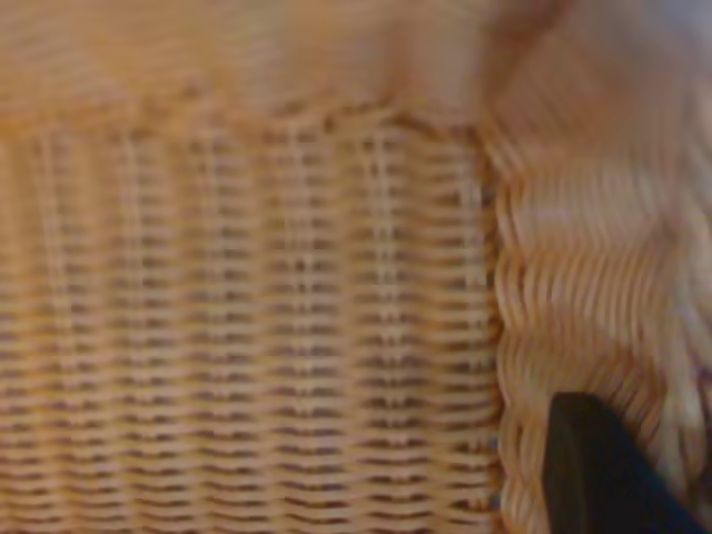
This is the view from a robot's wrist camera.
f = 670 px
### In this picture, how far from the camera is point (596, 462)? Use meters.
Looks like 0.098 m.

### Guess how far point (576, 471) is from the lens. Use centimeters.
It's roughly 9.8 cm from the lens.

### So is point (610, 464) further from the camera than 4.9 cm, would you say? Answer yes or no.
yes

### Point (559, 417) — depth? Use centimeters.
The camera is 11.4 cm from point (559, 417).

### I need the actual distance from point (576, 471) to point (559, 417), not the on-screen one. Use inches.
Around 0.7 in.

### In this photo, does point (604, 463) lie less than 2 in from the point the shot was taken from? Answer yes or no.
no

